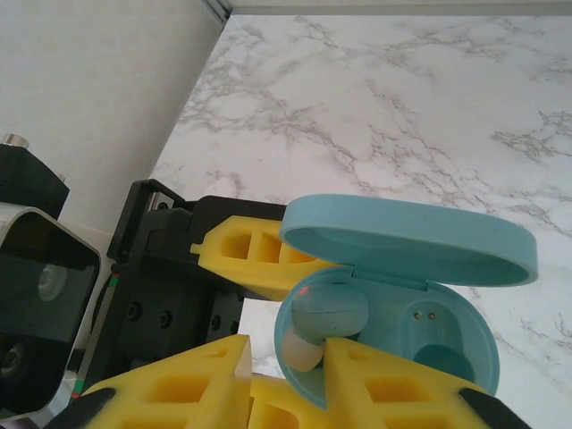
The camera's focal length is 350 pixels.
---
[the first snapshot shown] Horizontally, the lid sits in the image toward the right.
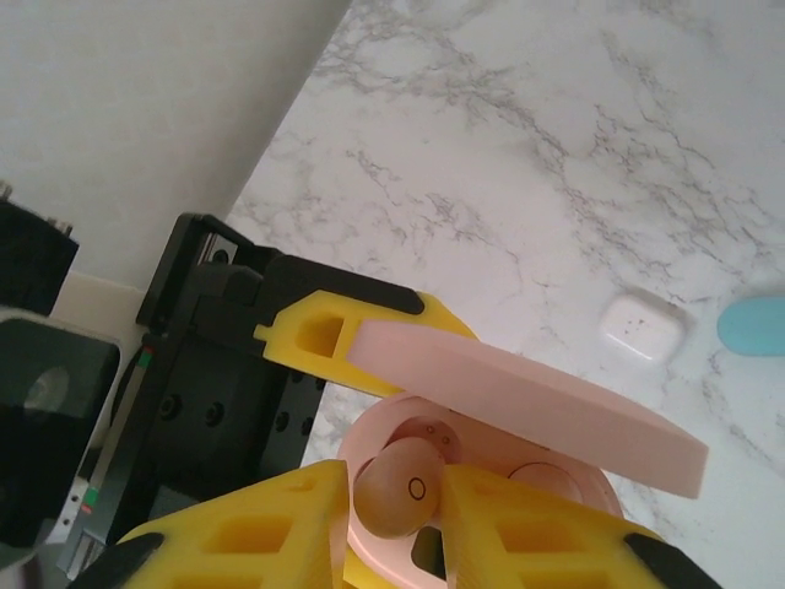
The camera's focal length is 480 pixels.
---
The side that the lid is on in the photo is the right.
